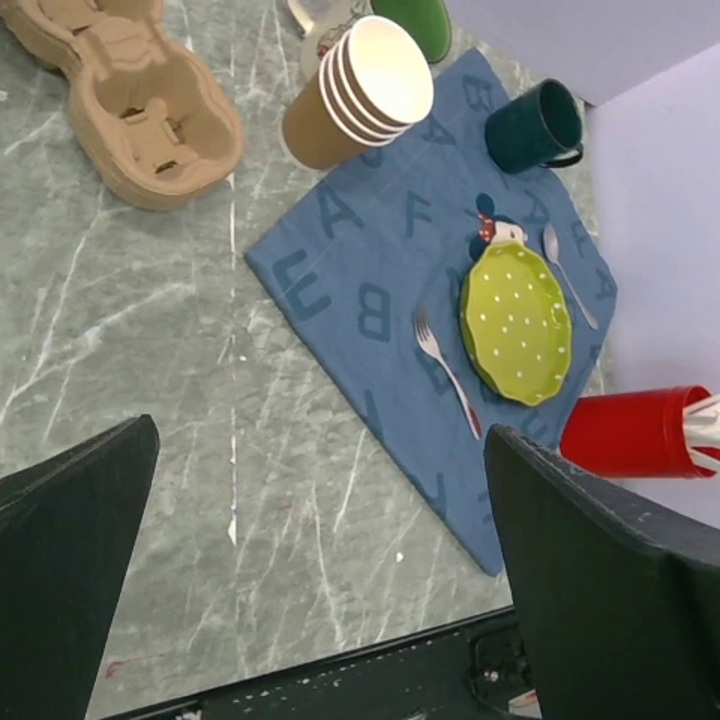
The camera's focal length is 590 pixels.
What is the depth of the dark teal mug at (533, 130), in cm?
69.8
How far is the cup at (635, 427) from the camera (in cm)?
68.1
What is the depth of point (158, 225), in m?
0.466
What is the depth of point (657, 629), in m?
0.068
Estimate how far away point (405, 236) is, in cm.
61.5
